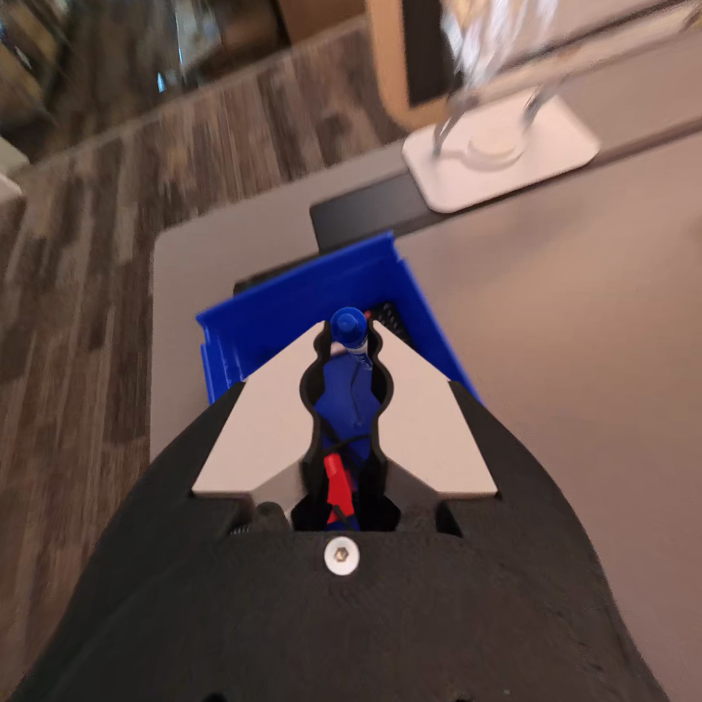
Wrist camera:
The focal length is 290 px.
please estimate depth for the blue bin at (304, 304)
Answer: 32.8 centimeters.
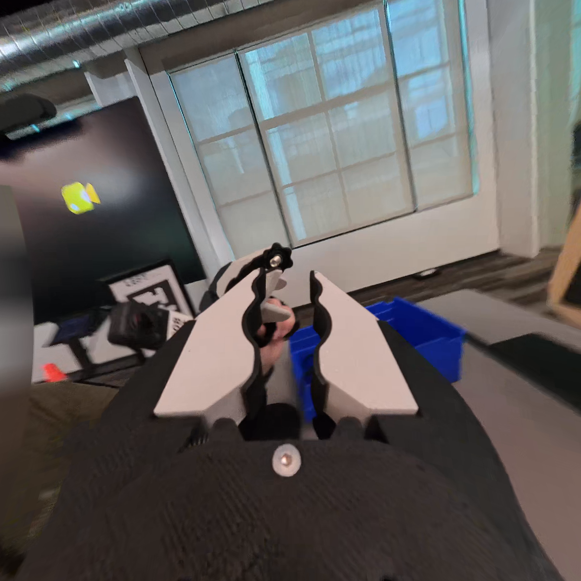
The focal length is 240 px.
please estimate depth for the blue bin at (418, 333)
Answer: 53.0 centimeters.
